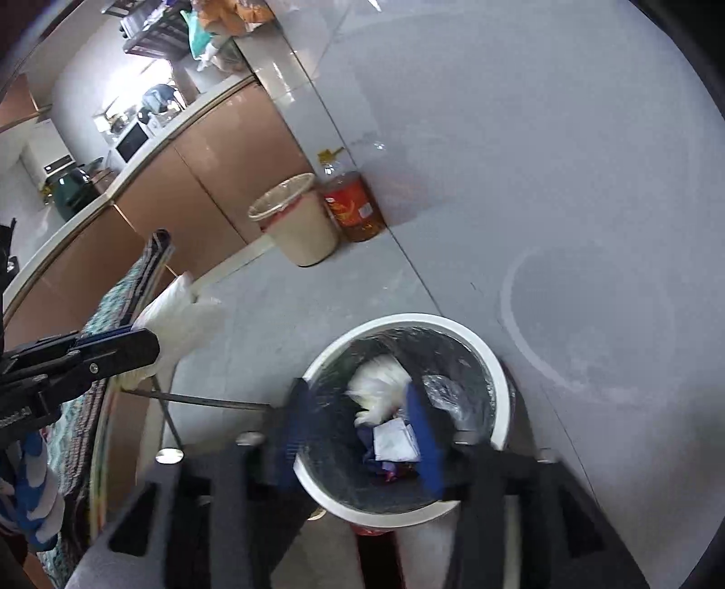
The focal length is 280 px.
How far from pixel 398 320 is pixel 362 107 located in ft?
0.993

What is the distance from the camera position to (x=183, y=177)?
0.935 metres

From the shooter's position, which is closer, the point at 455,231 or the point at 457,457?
the point at 457,457

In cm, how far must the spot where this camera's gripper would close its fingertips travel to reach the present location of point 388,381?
24.7

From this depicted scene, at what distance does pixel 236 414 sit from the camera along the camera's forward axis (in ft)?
2.401

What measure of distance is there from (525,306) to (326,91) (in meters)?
0.660

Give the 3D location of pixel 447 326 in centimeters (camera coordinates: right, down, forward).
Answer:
(10.4, 1.3, 31.4)

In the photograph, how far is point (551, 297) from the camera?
13.0cm

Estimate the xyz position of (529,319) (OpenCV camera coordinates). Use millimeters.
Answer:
(124, 3, 175)

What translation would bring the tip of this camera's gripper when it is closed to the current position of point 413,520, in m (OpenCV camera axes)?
(0.047, 0.144, 0.064)

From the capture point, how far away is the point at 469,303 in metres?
0.342

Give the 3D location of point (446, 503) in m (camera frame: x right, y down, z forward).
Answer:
(0.076, 0.163, 0.193)

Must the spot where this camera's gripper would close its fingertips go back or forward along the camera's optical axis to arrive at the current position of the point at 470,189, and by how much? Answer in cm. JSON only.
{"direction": "forward", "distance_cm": 4.1}

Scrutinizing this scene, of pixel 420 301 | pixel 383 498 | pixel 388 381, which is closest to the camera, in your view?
pixel 383 498

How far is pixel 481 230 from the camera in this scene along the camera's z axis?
0.623 ft

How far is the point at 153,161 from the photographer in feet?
2.727

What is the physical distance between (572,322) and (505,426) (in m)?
0.142

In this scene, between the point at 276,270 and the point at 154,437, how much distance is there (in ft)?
2.836

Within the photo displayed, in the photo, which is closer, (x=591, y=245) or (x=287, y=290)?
(x=591, y=245)

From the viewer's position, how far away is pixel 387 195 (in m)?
0.564

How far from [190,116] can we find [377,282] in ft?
3.364

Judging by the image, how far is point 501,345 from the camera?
26.9cm

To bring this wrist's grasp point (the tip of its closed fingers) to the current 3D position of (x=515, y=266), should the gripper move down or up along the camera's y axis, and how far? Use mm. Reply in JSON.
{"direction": "up", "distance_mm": 68}

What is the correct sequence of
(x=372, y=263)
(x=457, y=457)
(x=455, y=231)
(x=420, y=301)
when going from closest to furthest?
(x=457, y=457)
(x=455, y=231)
(x=420, y=301)
(x=372, y=263)

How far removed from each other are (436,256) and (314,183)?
25.43 inches

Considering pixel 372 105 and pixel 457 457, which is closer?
pixel 457 457

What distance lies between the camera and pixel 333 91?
428mm
